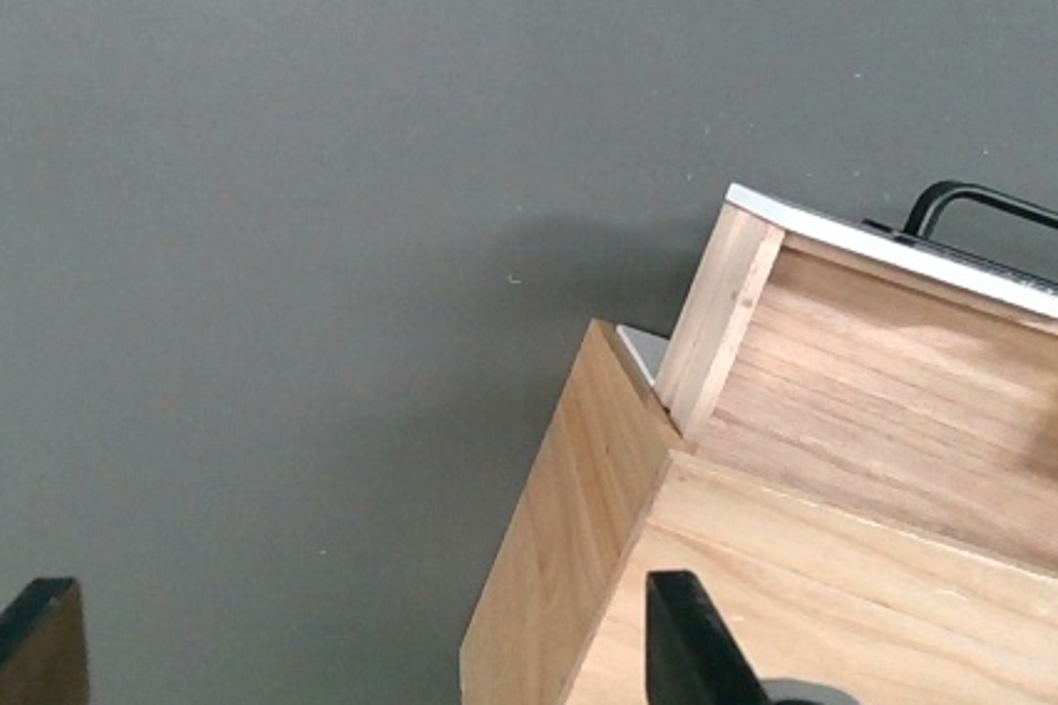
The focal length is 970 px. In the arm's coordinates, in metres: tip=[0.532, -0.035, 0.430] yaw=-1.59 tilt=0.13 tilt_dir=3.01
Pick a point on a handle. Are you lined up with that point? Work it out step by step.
Handle: pixel (932, 202)
Spot straight below the gripper: (423, 222)
Gap right in the image: about 0.241 m
Gap up in the image: about 0.029 m
Image right, in the arm's axes = (cos(yaw), sin(yaw)) = (cos(-1.59), sin(-1.59)) = (-0.019, -1.000)
Image up, in the arm's axes = (-sin(yaw), cos(yaw)) = (1.000, -0.019)
Move = gap right * image right + gap up * image up = 0.241 * (-0.019, -1.000) + 0.029 * (1.000, -0.019) = (0.024, -0.242) m
Goal = tip + move = (0.532, -0.035) + (0.024, -0.242) = (0.556, -0.277) m
Distance to move = sqrt(0.024^2 + (-0.242)^2) = 0.243 m
Lined up (within 0.02 m)? 0.243 >= 0.02, so no
